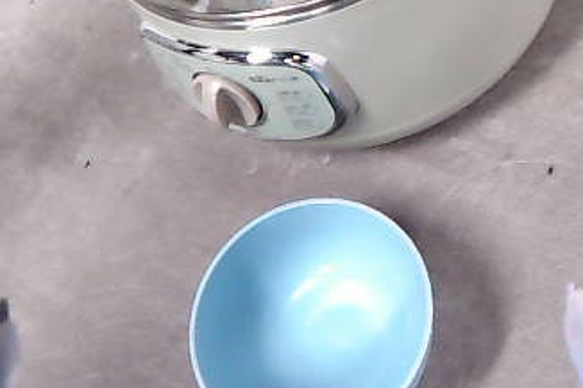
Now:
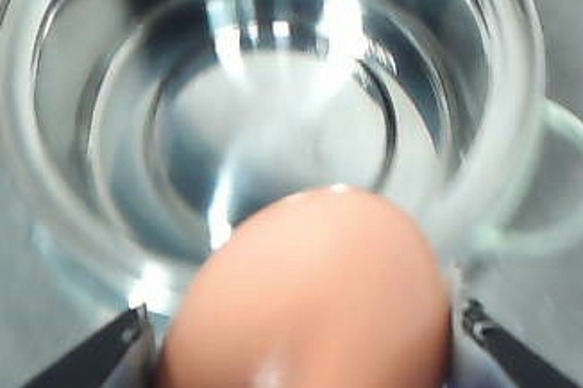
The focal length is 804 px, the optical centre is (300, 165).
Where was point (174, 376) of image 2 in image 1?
moved
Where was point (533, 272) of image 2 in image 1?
out of view
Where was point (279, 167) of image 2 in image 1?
out of view
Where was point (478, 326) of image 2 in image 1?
on the gripper
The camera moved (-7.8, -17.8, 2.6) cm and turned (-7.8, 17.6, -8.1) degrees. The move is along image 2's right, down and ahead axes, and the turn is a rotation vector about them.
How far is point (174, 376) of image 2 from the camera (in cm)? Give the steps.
In image 1: it moved, so can't triangulate
Depth by eye ≈ 11.6 cm
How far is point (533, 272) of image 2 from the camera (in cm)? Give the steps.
In image 1: out of view, so can't triangulate
Depth by eye ≈ 44.4 cm
